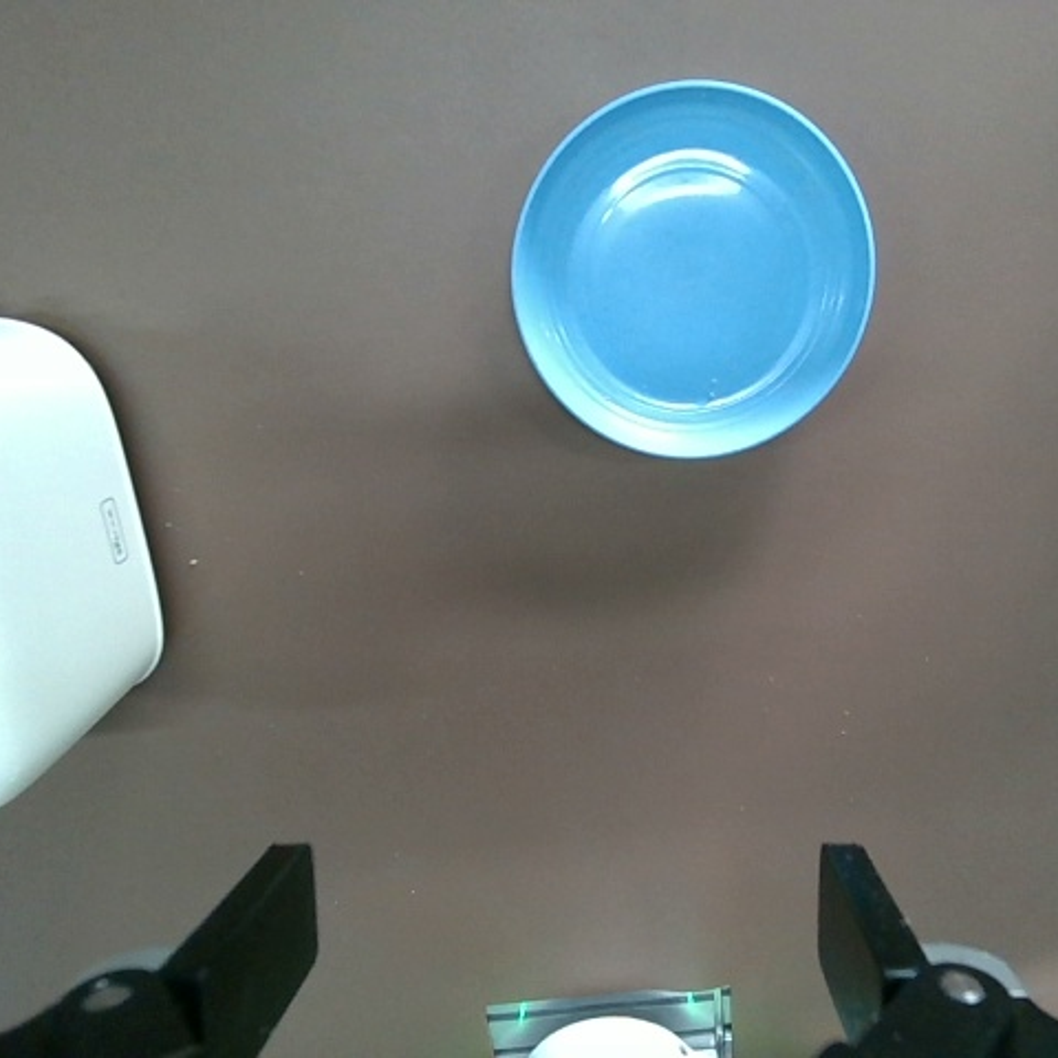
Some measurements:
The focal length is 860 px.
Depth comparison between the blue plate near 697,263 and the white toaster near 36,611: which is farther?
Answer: blue plate
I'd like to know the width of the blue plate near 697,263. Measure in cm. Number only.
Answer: 19.7
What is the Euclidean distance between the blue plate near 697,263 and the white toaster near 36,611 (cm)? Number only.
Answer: 38.4
